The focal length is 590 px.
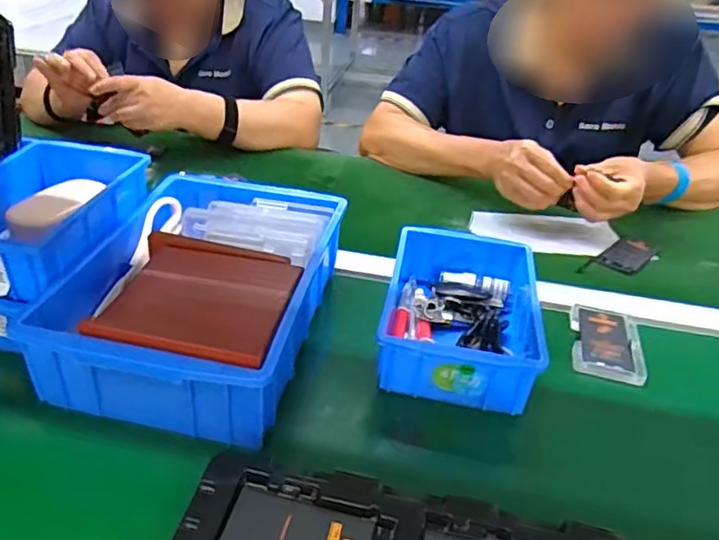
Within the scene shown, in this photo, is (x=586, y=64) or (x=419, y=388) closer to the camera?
(x=419, y=388)

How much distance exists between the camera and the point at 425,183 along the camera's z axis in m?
0.918

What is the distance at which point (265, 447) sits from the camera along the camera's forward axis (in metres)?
0.451

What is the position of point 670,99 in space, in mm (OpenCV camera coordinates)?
(494, -272, 973)

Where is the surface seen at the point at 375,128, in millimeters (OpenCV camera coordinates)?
(25, -230, 961)

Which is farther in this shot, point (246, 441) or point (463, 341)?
point (463, 341)

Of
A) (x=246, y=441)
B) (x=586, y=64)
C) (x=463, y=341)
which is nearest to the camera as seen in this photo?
(x=246, y=441)

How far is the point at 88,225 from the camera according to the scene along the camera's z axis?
52.1 cm

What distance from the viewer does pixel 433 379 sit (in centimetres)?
50.0

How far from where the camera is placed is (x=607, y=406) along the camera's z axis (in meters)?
0.564

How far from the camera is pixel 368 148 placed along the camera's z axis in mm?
978

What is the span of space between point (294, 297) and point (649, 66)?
764 mm

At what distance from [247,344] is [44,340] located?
0.156 m

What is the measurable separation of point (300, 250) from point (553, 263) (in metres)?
0.346

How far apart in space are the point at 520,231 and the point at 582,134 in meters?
0.300

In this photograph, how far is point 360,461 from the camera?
461mm

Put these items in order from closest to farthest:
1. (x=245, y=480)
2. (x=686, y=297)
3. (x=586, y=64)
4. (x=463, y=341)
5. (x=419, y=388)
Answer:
(x=245, y=480) → (x=419, y=388) → (x=463, y=341) → (x=686, y=297) → (x=586, y=64)

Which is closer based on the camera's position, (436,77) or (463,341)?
(463,341)

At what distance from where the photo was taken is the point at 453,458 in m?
0.485

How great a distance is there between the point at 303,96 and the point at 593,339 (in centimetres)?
64.0

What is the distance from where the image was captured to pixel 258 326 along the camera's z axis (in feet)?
1.635

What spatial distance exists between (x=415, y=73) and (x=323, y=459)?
2.379 feet

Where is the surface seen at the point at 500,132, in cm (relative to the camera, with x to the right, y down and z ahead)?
(23.3, -22.8, 99.4)
